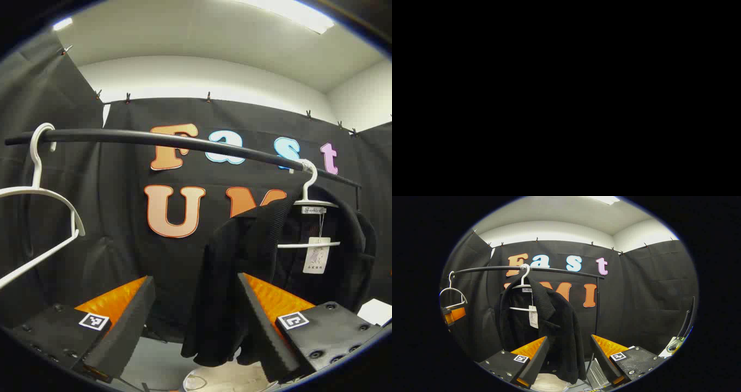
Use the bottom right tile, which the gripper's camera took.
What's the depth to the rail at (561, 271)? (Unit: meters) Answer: 0.402 meters
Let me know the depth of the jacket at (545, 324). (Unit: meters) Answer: 0.248 meters
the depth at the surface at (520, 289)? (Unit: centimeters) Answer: 32.0 centimeters
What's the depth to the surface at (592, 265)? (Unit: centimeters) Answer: 114.7 centimeters
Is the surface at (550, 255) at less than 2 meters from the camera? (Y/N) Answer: Y
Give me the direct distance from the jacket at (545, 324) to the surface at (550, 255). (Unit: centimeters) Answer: 107.7 centimeters
